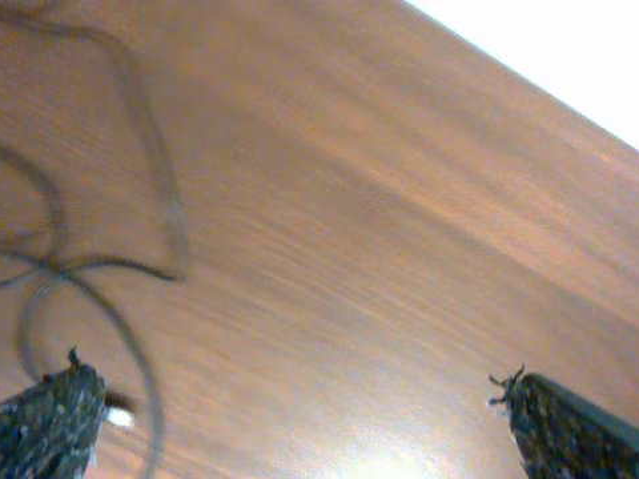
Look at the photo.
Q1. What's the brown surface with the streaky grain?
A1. It's a wood or wood-look surface, like a tabletop or floor.

Q2. Work out how far the point at [119, 415] is from point [510, 327]. Reply in plain English.
A2. The Euclidean distance from the point at [119, 415] to point [510, 327] measures 31.4 cm.

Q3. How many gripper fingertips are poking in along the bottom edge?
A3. There are two gripper fingertips in view.

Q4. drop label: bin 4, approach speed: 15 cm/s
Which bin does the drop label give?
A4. bin 4

Q5. Checking: how far is point [87, 389] from my camera right now? Reply in plain English.
A5. The estimated depth of point [87, 389] from the camera is 8.7 cm.

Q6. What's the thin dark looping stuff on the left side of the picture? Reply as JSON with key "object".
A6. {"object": "cable"}

Q7. how far is point [346, 321] from point [349, 258] in real life
Reply in plain English.
A7. The vector from point [349, 258] to point [346, 321] has a length of 4.9 cm.

